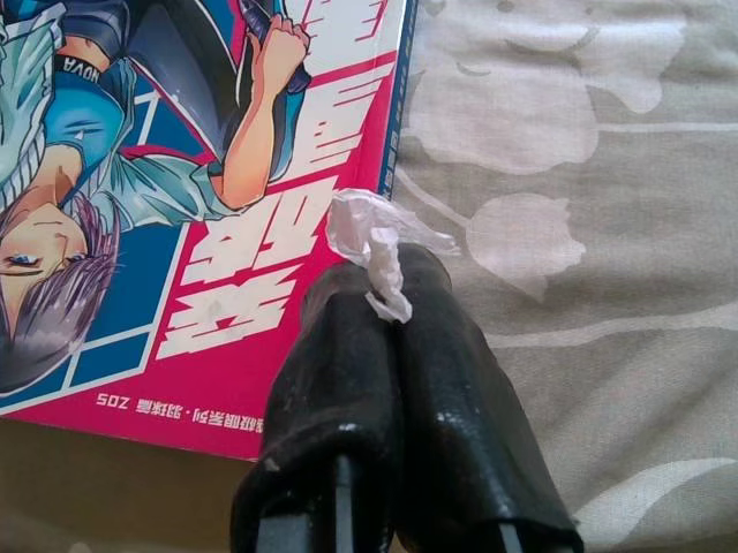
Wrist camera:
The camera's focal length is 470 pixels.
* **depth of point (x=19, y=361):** 11.9 cm
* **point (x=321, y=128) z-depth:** 13.0 cm
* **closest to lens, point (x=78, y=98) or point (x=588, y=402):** point (x=588, y=402)
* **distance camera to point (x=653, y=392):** 11.0 cm
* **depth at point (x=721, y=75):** 13.2 cm
